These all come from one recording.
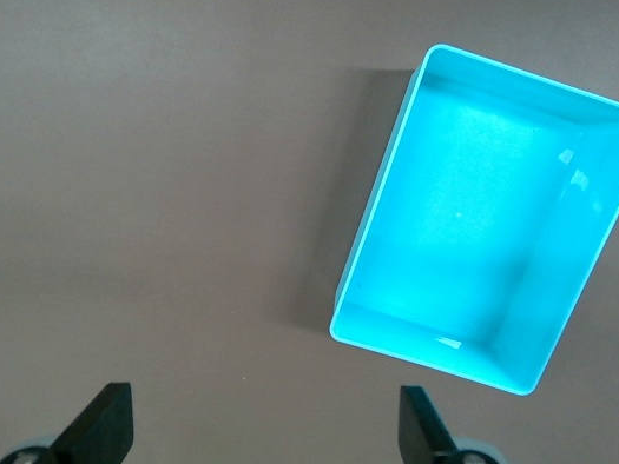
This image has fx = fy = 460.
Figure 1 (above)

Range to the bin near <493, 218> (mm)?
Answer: 572
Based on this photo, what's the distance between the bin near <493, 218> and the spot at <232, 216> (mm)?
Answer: 326
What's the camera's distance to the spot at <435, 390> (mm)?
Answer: 628
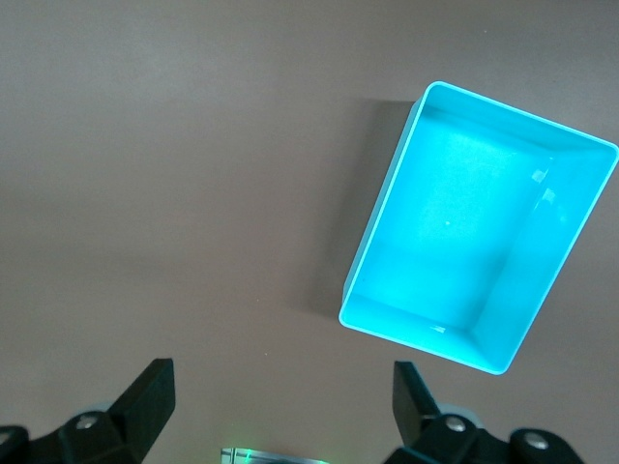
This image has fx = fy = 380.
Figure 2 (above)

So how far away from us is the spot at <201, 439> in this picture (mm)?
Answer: 670
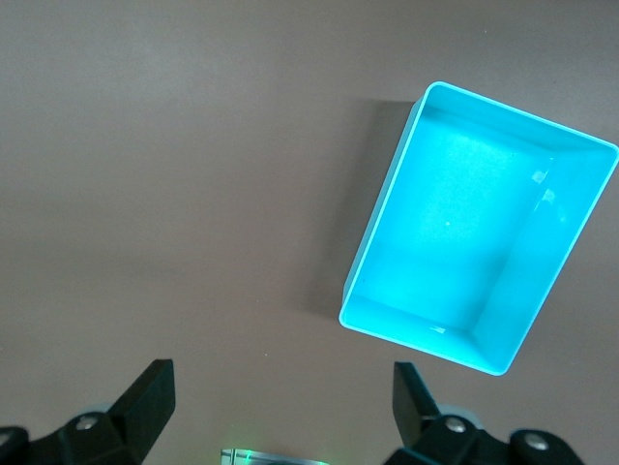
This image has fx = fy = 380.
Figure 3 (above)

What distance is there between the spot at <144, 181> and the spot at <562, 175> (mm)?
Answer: 596
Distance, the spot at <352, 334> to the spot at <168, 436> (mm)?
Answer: 387
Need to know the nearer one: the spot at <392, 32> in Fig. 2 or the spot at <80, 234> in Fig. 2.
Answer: spot at <392, 32> in Fig. 2
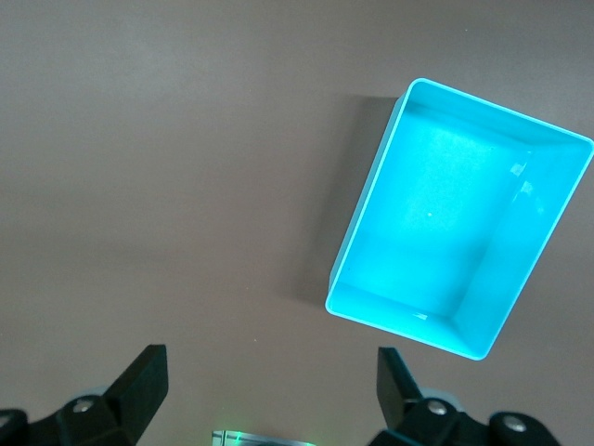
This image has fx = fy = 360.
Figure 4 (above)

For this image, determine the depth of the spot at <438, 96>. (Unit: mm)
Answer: 453
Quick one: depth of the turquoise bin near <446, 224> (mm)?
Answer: 562
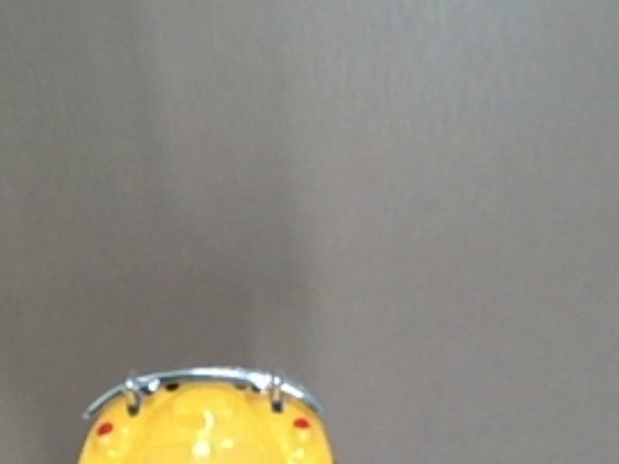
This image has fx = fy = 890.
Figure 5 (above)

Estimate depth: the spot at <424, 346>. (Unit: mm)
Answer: 214
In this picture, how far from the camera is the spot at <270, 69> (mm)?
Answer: 216
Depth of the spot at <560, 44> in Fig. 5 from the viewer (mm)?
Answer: 220
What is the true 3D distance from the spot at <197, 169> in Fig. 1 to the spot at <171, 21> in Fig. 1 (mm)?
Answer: 175
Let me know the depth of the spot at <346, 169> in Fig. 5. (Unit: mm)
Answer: 216
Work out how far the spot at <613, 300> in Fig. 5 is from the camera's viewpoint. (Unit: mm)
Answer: 217
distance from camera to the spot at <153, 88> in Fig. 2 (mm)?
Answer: 531
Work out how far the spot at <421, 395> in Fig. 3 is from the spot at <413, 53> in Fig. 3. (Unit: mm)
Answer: 500
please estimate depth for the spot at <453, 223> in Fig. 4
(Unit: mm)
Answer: 561
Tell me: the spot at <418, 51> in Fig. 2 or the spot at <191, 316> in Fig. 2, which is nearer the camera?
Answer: spot at <418, 51> in Fig. 2
